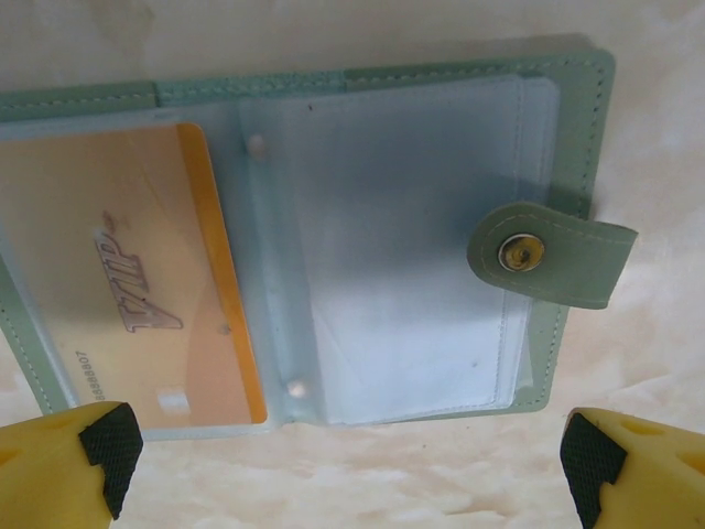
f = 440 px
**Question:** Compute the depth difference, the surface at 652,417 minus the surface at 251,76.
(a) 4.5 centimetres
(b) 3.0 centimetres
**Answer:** a

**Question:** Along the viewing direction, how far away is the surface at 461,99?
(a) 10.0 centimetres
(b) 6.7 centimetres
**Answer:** a

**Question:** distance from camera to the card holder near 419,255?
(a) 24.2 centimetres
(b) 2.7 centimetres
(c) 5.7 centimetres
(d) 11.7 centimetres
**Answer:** d

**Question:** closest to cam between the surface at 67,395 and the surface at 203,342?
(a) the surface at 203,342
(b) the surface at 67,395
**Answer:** a

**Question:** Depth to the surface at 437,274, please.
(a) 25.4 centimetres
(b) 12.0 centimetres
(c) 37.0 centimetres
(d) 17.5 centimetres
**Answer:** b

